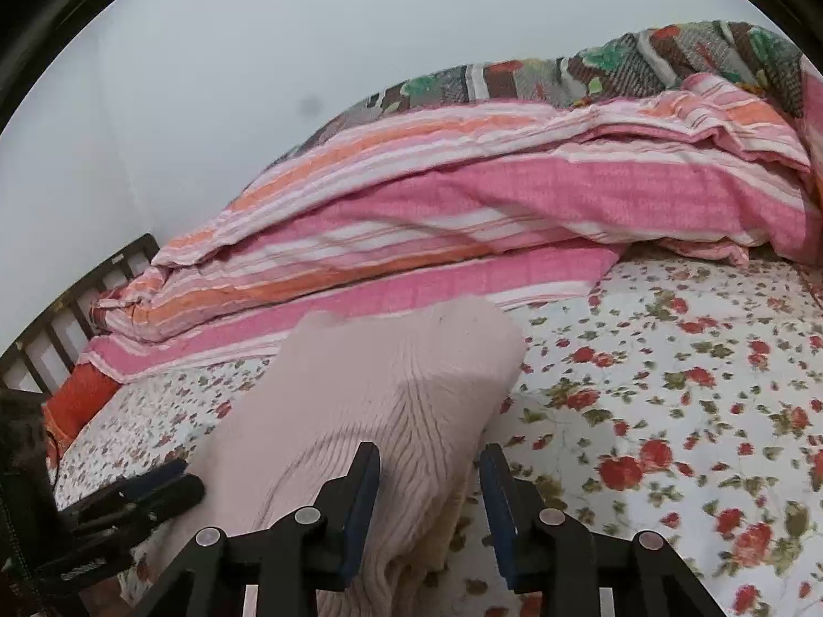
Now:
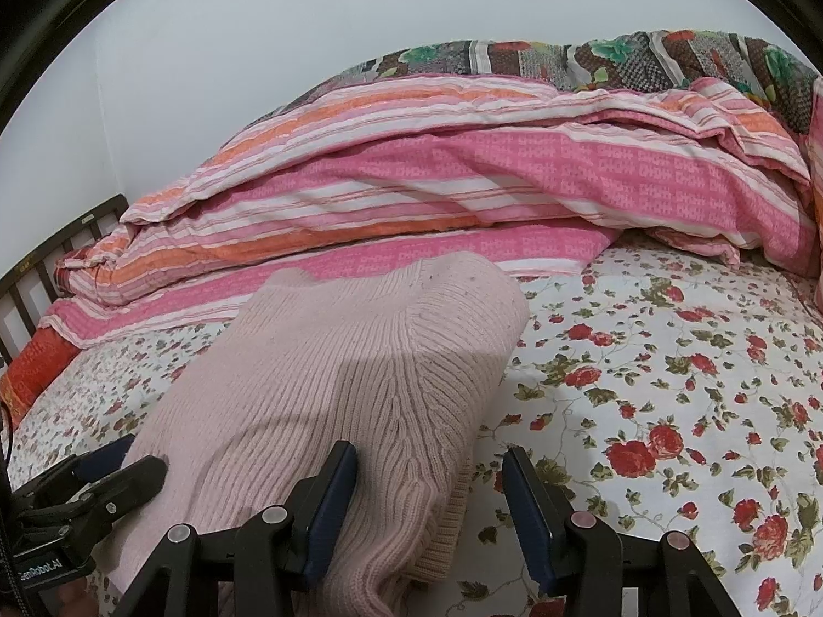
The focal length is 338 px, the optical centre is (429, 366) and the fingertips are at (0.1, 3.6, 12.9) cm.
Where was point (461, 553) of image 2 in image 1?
[466, 554]
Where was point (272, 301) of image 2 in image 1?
[306, 342]
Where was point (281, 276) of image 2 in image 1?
[312, 317]
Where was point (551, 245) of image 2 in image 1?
[558, 269]
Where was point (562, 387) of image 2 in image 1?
[563, 409]
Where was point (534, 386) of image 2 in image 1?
[538, 409]
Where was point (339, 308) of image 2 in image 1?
[365, 346]
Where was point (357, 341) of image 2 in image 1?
[379, 371]
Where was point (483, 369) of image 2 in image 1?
[483, 391]
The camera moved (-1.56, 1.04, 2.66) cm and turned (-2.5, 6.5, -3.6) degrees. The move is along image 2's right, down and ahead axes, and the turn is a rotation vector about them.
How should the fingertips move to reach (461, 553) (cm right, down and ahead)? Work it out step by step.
Match in image 1: (466, 554)
Lens distortion: noticeable, but triangulation still works here
Without the rotation = (466, 554) rotated by (2.5, -6.5, 3.6) degrees = (416, 535)
Disparity in x = 416 - 461 = -45 px
Pixels from centre = 416 - 429 = -13 px
Depth = (focal length * move right - pixels from centre * move ahead) / disparity = (338 * (-1.56) - (-13) * 2.66) / (-45) = (-527.28 - (-34.58)) / (-45) = -492.7 / (-45) = 10.9 cm
Right of the camera ≈ 1.2 cm
Down from the camera ≈ 6.8 cm
From the fingertips = (right, down, depth) - fingertips = (1.2, 6.8, 10.9) - (0.1, 3.6, 12.9) = (1.1, 3.2, -2.0) cm
Would the fingertips close on that exact spot? no
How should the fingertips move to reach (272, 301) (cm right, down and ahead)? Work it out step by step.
Match in image 1: (306, 342)
Lens distortion: too large to triangulate
Estimated depth ≈ 25.5 cm
Right of the camera ≈ -13.0 cm
Down from the camera ≈ -5.4 cm
From the fingertips = (right, down, depth) - fingertips = (-13.0, -5.4, 25.5) - (0.1, 3.6, 12.9) = (-13.1, -9.0, 12.6) cm
Would the fingertips close on that exact spot? no
